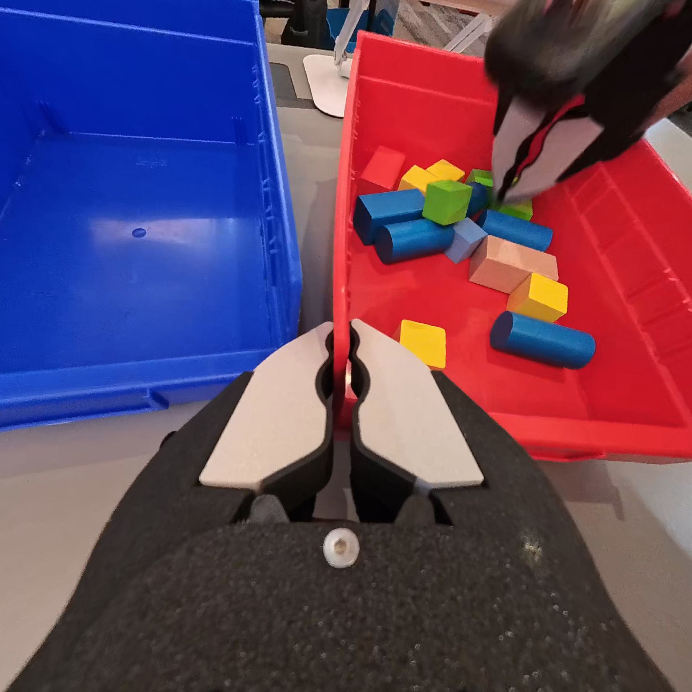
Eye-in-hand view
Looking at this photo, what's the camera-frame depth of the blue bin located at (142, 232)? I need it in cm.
Roughly 22.8 centimetres from the viewpoint.

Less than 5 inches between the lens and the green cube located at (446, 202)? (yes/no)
no

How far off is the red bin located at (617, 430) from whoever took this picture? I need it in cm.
I'd estimate 15.0 centimetres.

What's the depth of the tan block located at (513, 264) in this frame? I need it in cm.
Roughly 22.8 centimetres from the viewpoint.

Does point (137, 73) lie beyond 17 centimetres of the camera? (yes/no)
yes

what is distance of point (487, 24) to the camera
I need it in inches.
12.7 inches or so.

